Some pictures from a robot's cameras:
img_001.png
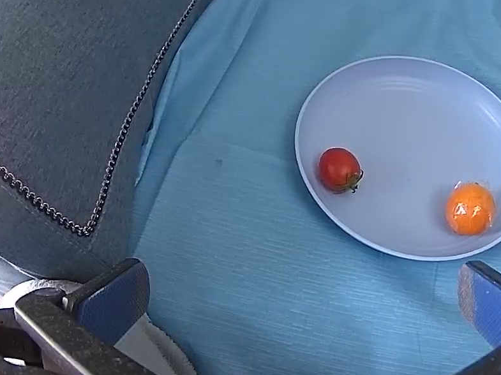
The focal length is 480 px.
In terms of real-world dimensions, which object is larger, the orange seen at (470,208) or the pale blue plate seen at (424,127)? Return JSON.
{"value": "pale blue plate"}
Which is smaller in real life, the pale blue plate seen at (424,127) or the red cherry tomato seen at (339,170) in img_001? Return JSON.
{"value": "red cherry tomato"}
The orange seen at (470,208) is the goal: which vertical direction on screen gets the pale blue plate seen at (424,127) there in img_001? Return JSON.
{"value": "down"}
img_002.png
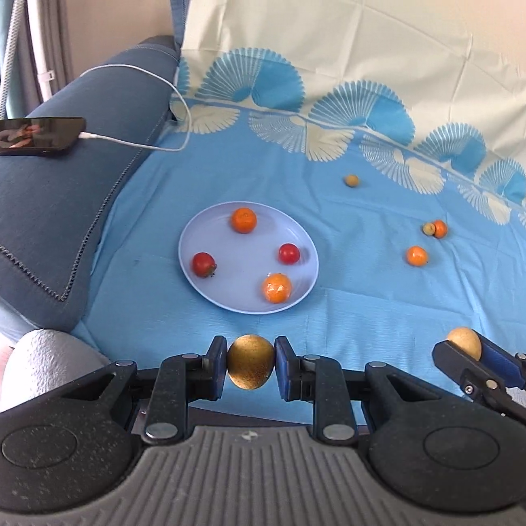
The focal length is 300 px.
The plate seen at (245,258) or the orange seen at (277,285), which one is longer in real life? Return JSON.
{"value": "plate"}
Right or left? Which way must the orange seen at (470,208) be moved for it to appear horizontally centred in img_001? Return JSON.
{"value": "left"}
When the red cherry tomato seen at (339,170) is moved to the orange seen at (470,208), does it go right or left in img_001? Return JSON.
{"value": "right"}
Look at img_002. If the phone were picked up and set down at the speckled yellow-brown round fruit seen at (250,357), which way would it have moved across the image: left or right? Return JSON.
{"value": "right"}
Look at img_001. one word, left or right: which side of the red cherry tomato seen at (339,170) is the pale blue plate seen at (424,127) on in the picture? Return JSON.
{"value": "right"}
